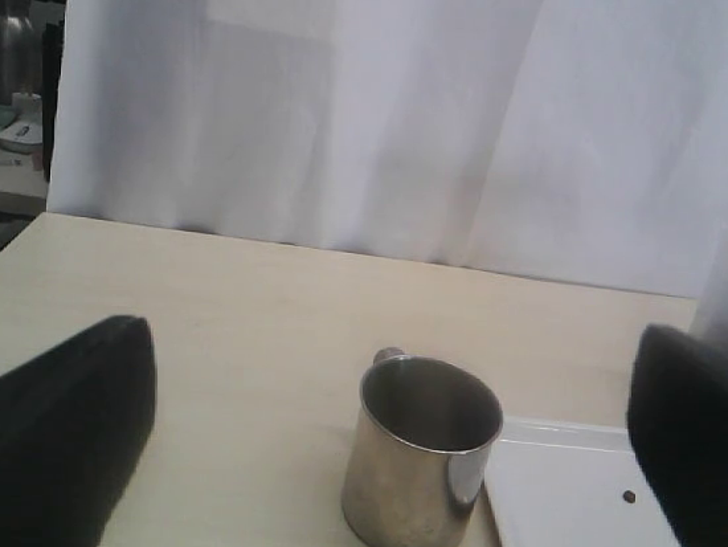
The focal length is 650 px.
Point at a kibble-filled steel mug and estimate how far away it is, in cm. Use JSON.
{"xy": [430, 420], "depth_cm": 41.1}
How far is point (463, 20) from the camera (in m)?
0.62
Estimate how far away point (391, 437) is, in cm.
33.2
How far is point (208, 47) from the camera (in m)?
0.60
